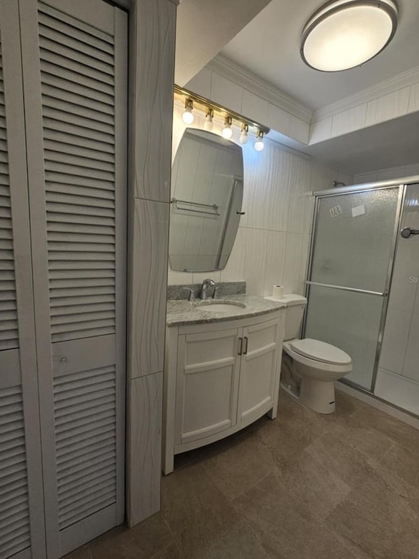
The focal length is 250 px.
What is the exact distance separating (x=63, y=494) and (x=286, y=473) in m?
1.10

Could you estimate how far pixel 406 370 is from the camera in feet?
7.84

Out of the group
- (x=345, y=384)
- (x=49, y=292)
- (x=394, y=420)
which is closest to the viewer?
(x=49, y=292)

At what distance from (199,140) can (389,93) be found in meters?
1.27

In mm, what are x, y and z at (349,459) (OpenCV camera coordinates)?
(845, 1081, 1474)

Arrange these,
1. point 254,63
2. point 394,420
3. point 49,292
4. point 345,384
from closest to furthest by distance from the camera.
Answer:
point 49,292, point 254,63, point 394,420, point 345,384

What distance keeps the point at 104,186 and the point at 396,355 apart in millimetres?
2975

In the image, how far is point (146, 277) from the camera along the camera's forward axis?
0.93 metres

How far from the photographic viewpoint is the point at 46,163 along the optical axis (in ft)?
2.47

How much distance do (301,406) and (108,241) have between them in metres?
1.91

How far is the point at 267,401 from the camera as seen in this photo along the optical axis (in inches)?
66.5

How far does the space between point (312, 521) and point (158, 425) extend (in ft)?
2.78

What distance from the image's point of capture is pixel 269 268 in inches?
87.7

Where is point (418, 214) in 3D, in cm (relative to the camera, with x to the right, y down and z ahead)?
(186, -58, 216)

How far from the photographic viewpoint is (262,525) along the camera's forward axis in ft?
3.62

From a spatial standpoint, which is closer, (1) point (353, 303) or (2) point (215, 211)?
(2) point (215, 211)

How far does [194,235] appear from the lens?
1.76 meters

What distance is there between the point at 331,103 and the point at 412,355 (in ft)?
7.75

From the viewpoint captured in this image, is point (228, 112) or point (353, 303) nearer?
point (228, 112)

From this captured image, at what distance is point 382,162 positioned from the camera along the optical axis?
232 cm

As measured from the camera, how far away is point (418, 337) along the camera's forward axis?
2323 mm

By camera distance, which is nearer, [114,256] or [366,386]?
[114,256]

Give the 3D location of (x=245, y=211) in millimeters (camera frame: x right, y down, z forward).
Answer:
(291, -554, 1989)
